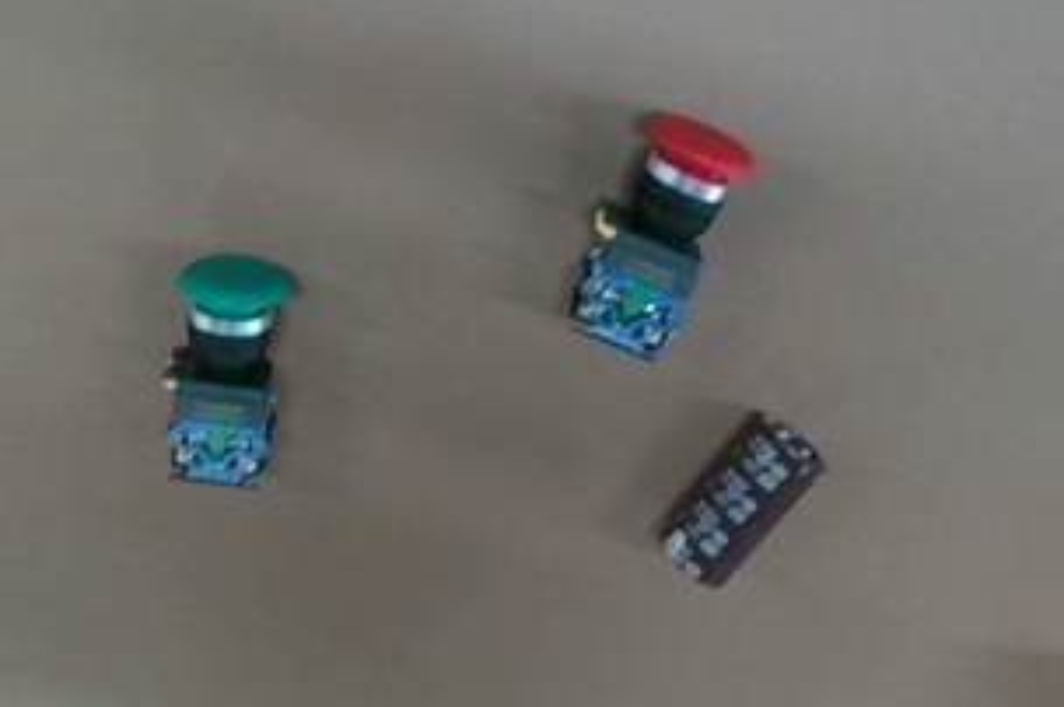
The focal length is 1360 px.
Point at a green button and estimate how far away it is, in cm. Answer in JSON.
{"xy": [232, 285], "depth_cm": 47.1}
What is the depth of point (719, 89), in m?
0.466
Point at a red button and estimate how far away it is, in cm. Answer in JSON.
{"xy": [694, 145], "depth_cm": 44.8}
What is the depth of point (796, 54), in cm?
46.1
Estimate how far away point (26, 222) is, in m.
0.493
